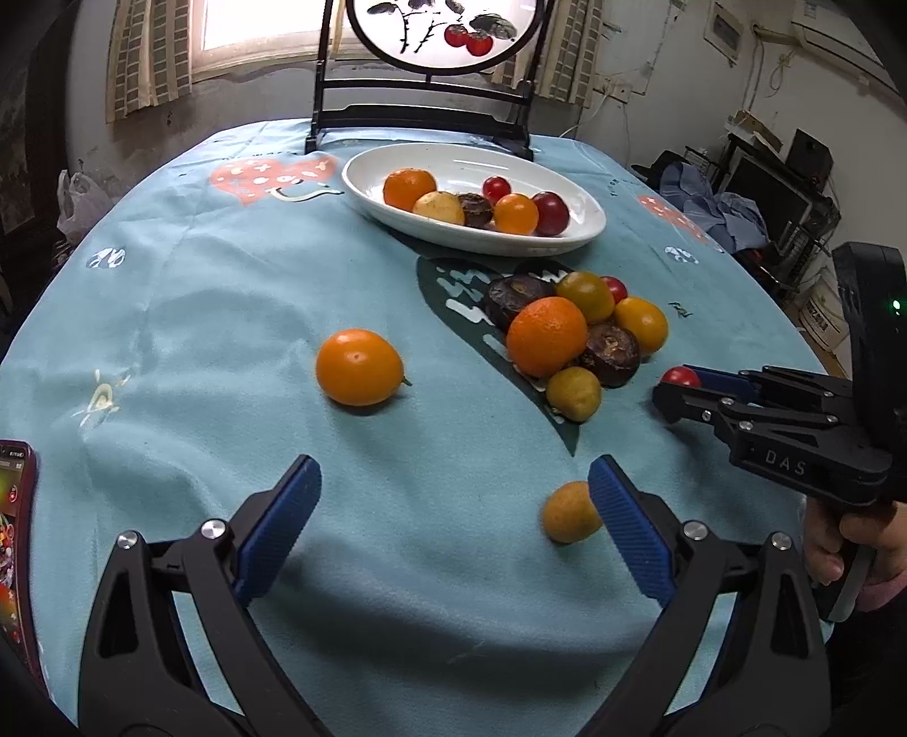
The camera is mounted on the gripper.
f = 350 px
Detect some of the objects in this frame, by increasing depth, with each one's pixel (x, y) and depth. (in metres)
1. small tan fruit: [569, 515]; 0.119 m
2. orange tomato: [355, 367]; 0.141 m
3. small tan fruit: [575, 393]; 0.161 m
4. orange tomato: [549, 333]; 0.165 m
5. dark red tomato: [682, 375]; 0.173 m
6. dark brown mushroom: [612, 352]; 0.187 m
7. dark brown mushroom: [505, 297]; 0.203 m
8. orange tomato: [640, 317]; 0.203 m
9. dark red tomato: [619, 291]; 0.227 m
10. small tan fruit: [443, 206]; 0.232 m
11. orange tomato: [402, 188]; 0.249 m
12. orange tomato: [514, 213]; 0.255 m
13. dark brown mushroom: [478, 211]; 0.263 m
14. dark red tomato: [554, 214]; 0.271 m
15. dark red tomato: [495, 188]; 0.306 m
16. white oval plate: [457, 169]; 0.379 m

